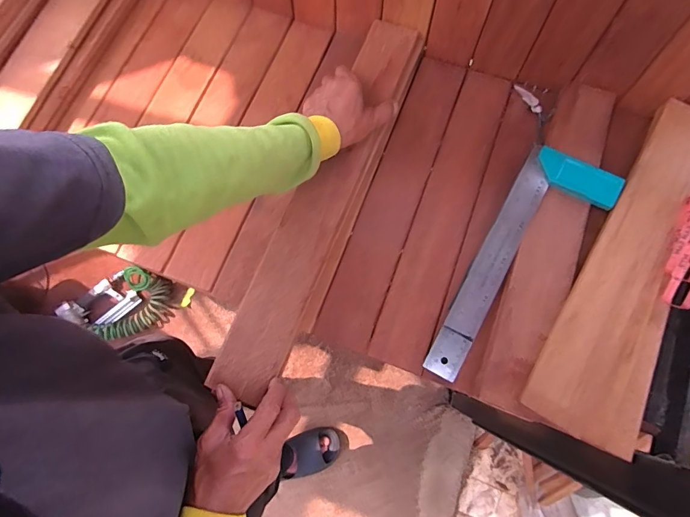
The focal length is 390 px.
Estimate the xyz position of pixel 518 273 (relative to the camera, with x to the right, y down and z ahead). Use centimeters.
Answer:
(19.8, 1.7, 44.6)

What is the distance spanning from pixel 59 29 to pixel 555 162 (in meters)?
0.676

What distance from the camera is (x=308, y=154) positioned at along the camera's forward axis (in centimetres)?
41.0

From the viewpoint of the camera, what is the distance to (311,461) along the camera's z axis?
1143 millimetres

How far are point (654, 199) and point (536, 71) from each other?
21.7 cm

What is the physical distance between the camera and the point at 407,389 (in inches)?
47.96

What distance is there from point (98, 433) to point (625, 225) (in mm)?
538

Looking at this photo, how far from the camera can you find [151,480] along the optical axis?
0.990 ft

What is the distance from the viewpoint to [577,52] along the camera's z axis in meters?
0.480

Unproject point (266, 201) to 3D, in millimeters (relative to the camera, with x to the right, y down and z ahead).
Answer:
(-101, -74, 507)

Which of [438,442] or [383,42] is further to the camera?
[438,442]

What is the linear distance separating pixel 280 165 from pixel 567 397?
36.5 cm

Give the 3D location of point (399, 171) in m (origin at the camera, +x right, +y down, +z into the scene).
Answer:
(0.071, -0.114, 0.511)

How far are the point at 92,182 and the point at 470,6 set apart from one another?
1.538 ft

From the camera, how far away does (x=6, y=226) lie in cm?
20.3

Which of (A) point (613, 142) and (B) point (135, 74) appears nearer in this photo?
(A) point (613, 142)

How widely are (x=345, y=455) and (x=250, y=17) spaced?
44.44 inches

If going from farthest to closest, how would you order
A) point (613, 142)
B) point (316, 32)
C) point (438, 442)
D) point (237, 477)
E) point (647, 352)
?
1. point (438, 442)
2. point (316, 32)
3. point (613, 142)
4. point (647, 352)
5. point (237, 477)

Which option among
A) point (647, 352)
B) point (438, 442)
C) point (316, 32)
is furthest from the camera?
point (438, 442)

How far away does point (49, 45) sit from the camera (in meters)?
0.530

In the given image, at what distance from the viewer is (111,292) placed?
1305 millimetres

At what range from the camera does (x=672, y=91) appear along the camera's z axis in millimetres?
474
